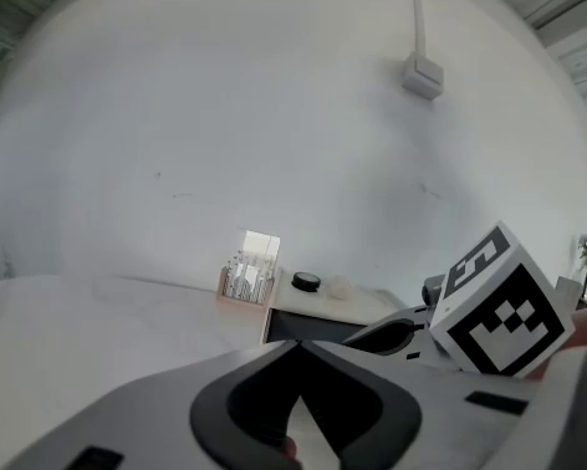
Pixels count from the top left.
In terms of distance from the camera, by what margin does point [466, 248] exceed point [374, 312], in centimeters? 9.8
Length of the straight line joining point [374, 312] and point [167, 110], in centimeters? 58.1
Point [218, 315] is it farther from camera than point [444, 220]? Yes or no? no
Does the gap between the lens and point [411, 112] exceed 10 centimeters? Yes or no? yes
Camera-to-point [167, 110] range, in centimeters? 34.0
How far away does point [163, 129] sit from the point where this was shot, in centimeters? 34.5
